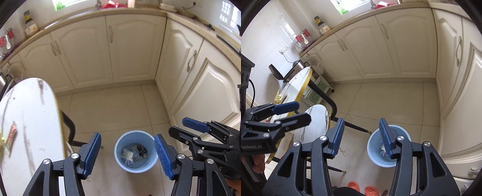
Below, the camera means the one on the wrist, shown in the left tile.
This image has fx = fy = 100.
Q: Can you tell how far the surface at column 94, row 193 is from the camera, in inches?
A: about 21.6 inches
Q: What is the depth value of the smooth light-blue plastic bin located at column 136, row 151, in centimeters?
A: about 69.2 centimeters
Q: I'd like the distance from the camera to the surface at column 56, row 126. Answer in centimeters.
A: about 16.7 centimeters
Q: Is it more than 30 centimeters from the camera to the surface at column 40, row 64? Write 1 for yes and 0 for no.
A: 1
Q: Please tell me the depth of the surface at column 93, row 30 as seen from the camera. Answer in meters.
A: about 0.624 meters
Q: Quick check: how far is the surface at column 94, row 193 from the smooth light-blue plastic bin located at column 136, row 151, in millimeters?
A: about 463 millimeters
